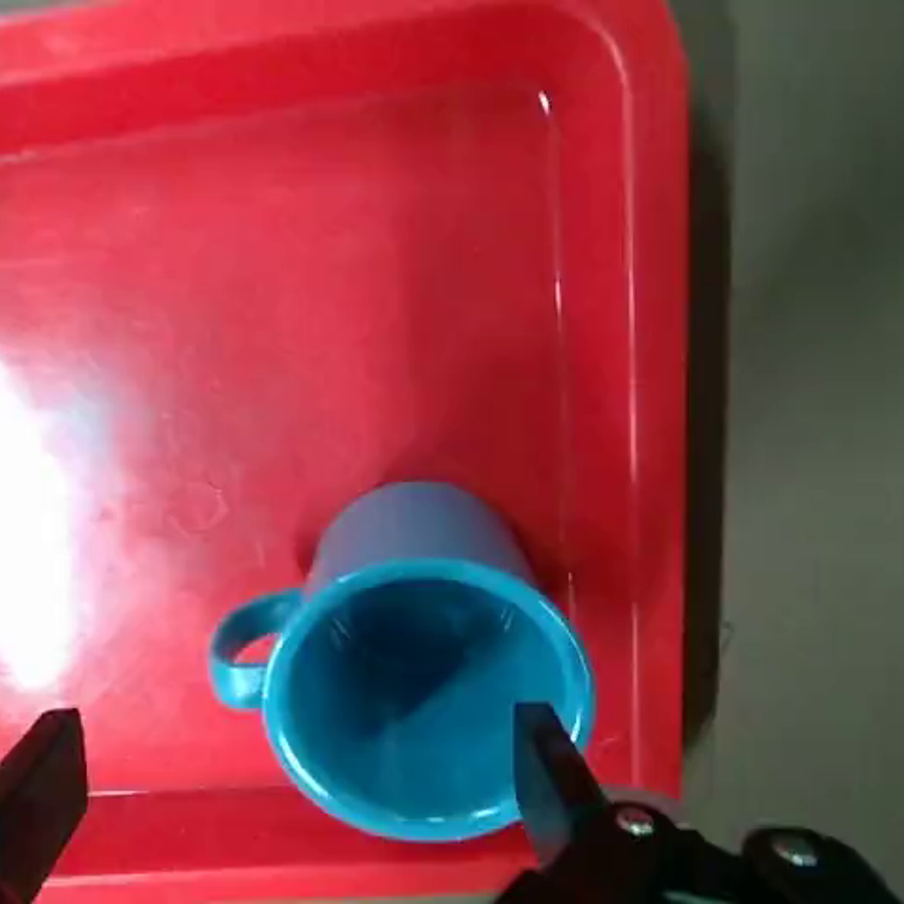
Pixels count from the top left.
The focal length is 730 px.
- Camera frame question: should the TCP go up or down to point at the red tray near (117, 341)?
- Up
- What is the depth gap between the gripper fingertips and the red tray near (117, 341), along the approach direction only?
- 0.069 m
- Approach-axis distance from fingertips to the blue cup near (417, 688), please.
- 0.067 m
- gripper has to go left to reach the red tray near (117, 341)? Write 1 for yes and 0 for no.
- 1
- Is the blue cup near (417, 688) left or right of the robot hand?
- Right
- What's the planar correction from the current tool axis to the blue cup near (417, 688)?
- Right: 0.030 m, down: 0.025 m
